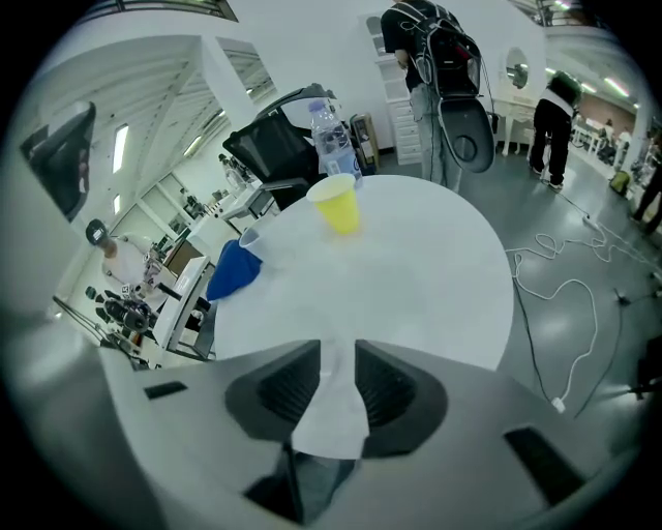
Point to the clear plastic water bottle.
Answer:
(333, 139)

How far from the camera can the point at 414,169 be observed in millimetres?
1529

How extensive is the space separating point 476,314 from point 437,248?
0.300 feet

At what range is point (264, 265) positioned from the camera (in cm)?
28.6

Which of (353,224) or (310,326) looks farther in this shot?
(353,224)

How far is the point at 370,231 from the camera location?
0.24 metres

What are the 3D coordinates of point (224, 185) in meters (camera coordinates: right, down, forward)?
(-4.027, -2.743, 4.461)

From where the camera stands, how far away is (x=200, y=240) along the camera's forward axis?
8.585 ft

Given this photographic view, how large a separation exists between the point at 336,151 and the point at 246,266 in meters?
0.28

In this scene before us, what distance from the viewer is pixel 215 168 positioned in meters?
3.98

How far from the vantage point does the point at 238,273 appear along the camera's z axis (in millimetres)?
260

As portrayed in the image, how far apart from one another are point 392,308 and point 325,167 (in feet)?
0.97

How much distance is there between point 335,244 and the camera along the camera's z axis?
9.76 inches

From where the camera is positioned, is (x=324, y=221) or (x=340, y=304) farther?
(x=324, y=221)

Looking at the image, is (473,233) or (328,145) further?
(328,145)

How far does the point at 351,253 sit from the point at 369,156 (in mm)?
1835

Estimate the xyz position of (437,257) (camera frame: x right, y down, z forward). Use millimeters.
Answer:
(121, -7, 172)

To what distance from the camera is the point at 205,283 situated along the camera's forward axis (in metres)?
0.88
